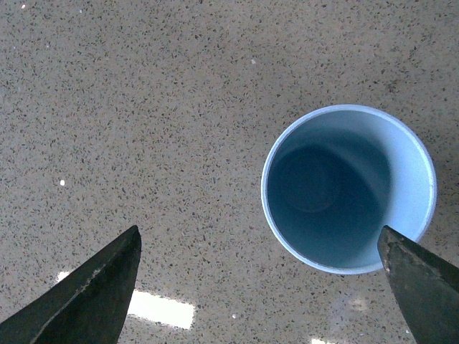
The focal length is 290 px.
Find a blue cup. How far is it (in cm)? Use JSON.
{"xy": [348, 171], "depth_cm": 22.8}
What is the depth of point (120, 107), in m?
0.256
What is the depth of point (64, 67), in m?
0.265
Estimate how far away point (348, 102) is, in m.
0.235
